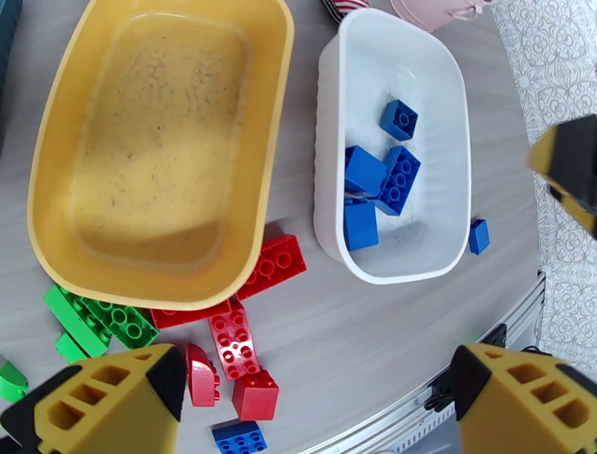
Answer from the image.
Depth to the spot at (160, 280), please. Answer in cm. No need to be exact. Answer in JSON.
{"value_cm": 21}

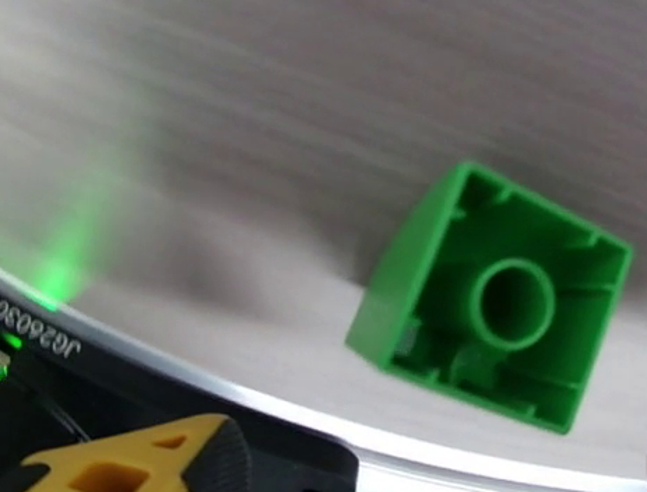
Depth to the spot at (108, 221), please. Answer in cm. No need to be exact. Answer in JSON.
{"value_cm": 11}

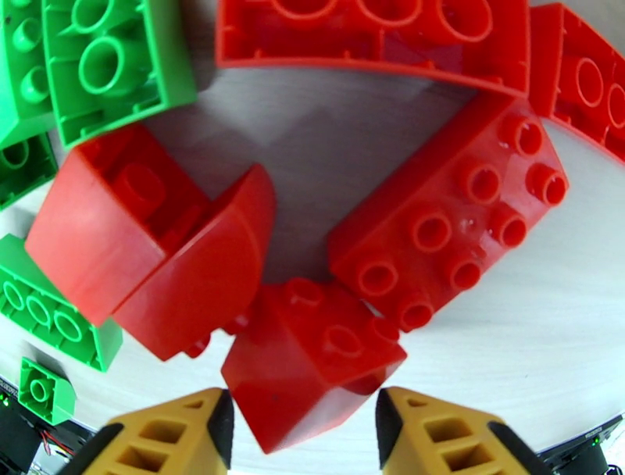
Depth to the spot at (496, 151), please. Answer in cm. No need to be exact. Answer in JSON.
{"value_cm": 6}

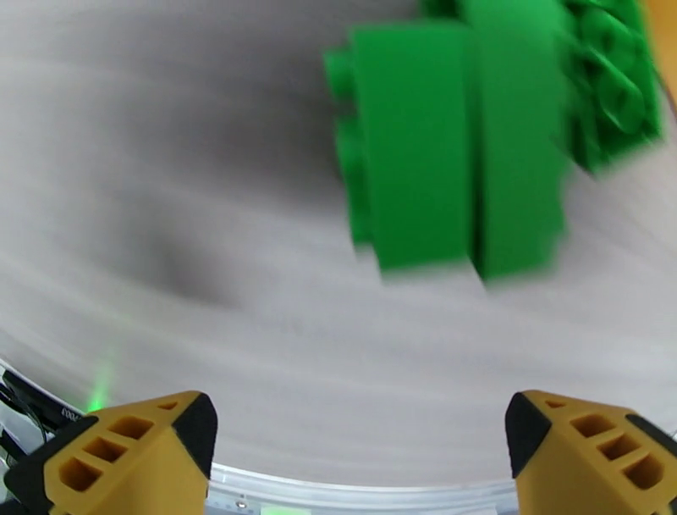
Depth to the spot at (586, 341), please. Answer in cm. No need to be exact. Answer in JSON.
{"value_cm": 14}

